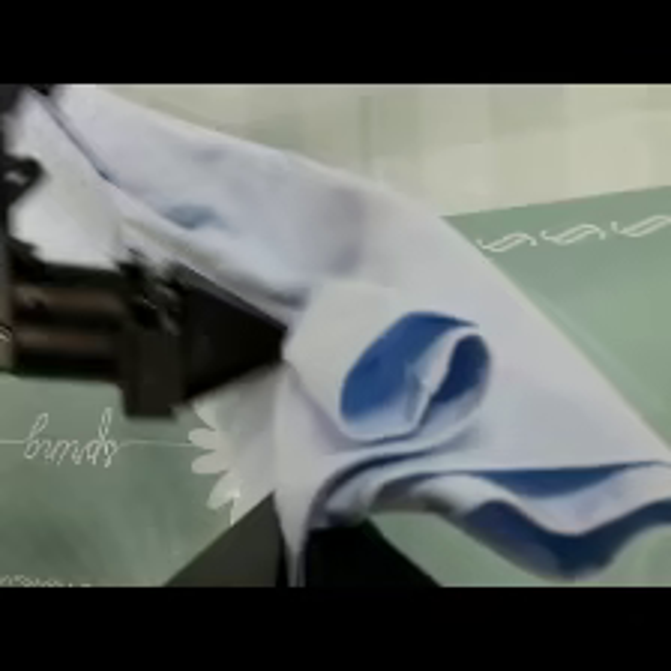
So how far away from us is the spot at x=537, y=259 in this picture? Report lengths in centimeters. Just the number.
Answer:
38.8
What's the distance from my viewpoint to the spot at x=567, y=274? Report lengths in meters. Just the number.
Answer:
0.381
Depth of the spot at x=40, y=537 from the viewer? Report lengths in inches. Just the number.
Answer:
21.8
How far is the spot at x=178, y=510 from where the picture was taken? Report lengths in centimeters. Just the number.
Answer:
49.5
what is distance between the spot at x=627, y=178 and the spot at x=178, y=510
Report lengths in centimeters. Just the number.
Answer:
35.5
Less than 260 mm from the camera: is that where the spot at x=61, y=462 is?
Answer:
No.
